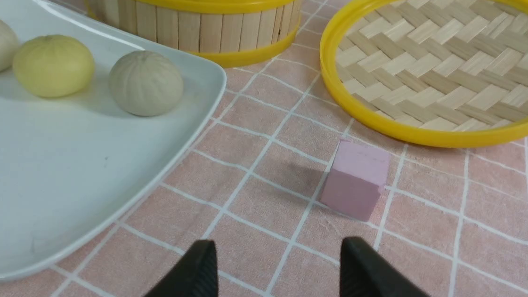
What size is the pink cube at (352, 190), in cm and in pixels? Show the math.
Real size ≈ 4.8 cm
Edges: (344, 214), (368, 146)
Size in pixels = √((368 - 344)² + (214 - 146)²) = 72 px
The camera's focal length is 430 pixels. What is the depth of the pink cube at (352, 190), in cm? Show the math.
Depth = focal length × real size / size in pixels = 430 × 4.8 / 72 = 28.7 cm
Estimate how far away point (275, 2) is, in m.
0.38
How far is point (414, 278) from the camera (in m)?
0.26
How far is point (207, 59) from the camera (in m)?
0.39
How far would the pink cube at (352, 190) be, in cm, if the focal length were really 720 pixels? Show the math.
Depth = focal length × real size / size in pixels = 720 × 4.8 / 72 = 48.0 cm
